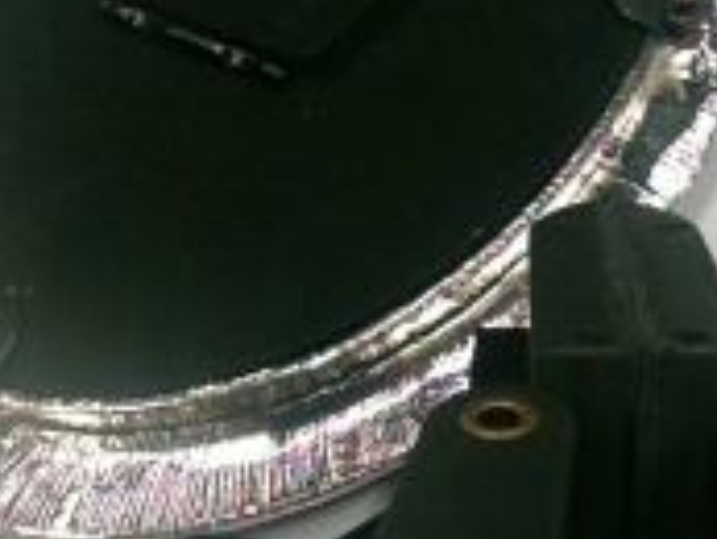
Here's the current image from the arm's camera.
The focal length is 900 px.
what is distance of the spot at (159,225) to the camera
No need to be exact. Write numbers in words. one hundred fourteen millimetres
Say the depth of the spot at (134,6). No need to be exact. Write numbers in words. one hundred thirty-six millimetres
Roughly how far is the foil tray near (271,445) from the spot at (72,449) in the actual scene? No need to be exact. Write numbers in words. twenty-seven millimetres
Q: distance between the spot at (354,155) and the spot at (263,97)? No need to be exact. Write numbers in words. sixteen millimetres
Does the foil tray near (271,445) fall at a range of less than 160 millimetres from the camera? yes
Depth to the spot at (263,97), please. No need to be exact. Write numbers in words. one hundred twenty-one millimetres
